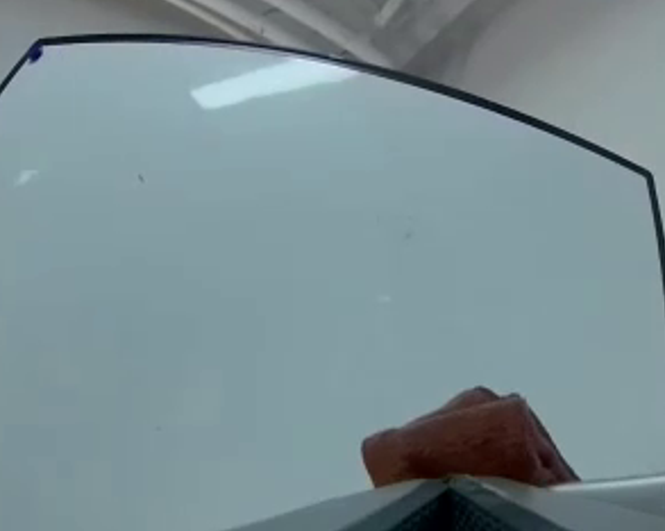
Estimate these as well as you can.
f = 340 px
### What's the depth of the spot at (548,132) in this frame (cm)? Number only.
48.9

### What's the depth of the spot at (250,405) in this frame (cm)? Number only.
33.7

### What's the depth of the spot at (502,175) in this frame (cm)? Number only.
44.8

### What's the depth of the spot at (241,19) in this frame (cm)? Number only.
162.0

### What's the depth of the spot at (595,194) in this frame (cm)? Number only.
44.7

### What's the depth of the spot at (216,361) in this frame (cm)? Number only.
35.3

